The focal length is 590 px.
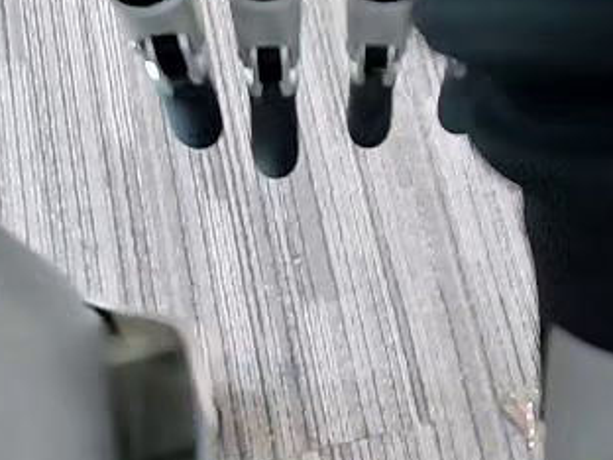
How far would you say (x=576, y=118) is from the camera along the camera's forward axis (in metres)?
0.053

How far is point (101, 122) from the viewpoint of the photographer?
1.537 feet

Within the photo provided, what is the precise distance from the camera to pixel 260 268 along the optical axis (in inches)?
18.07

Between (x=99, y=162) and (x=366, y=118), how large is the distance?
1.065 feet

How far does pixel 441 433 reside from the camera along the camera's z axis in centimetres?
45.0

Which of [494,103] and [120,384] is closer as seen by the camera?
[494,103]

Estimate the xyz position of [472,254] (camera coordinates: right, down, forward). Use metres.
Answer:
(0.148, 0.021, 0.518)

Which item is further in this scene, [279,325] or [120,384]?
[279,325]

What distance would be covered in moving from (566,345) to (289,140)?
12.4 centimetres

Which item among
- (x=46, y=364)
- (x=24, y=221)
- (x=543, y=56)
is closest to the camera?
(x=543, y=56)

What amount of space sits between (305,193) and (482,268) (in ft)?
0.556

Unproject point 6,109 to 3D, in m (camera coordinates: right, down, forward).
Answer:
(-0.217, -0.087, 0.454)

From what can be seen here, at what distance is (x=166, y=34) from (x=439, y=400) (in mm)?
389

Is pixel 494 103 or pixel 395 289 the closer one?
pixel 494 103

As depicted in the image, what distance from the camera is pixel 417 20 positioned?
0.060 meters

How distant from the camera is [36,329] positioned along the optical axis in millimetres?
144

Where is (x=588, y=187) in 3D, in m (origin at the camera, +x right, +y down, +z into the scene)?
(0.026, -0.004, 0.054)

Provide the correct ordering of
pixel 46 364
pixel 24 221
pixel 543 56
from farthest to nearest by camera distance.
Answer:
pixel 24 221
pixel 46 364
pixel 543 56

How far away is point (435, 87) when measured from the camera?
57.4cm

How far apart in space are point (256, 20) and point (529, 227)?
0.093 m

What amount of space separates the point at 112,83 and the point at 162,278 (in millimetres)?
163

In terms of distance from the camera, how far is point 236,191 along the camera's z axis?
47.7 cm

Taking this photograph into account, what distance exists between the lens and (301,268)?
46.8 centimetres
